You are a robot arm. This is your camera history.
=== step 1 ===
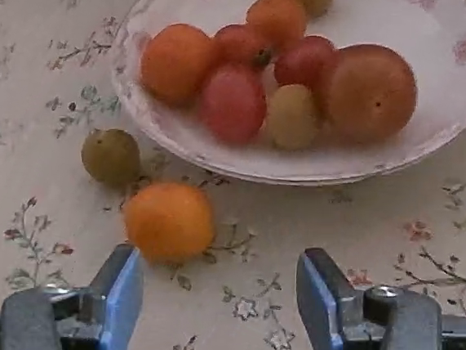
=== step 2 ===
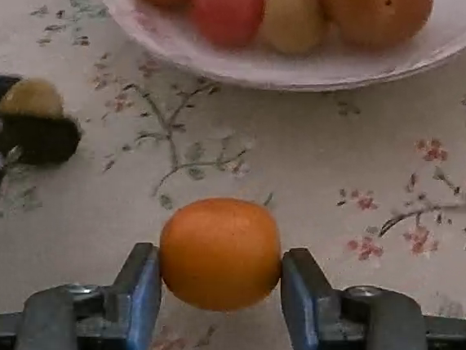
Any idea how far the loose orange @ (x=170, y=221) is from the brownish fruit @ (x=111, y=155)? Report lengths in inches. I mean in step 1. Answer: Estimated: 2.0 in.
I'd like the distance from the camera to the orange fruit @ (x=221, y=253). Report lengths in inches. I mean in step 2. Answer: It's 5.3 in away.
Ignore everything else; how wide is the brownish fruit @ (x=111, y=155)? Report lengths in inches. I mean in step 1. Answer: Somewhere near 1.0 in.
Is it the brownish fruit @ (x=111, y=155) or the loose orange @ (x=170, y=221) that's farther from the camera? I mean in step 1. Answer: The brownish fruit is more distant.
